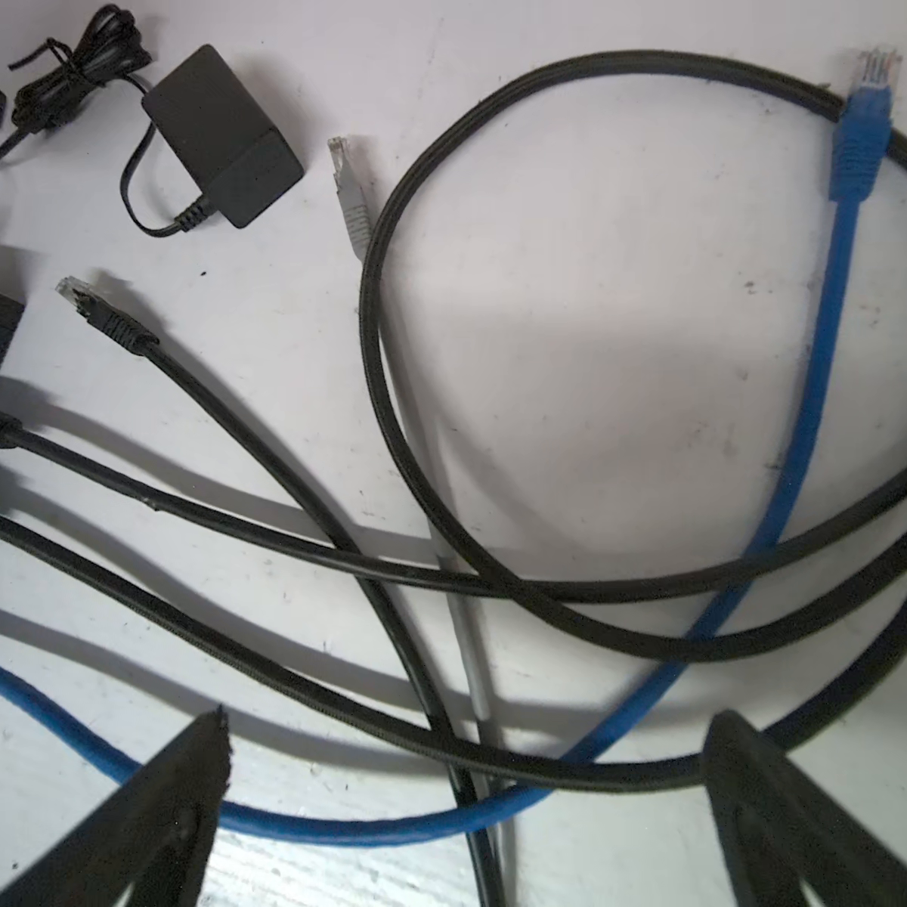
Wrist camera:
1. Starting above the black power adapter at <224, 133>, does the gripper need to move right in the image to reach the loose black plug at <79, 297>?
no
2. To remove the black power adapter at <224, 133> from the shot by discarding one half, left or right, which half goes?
left
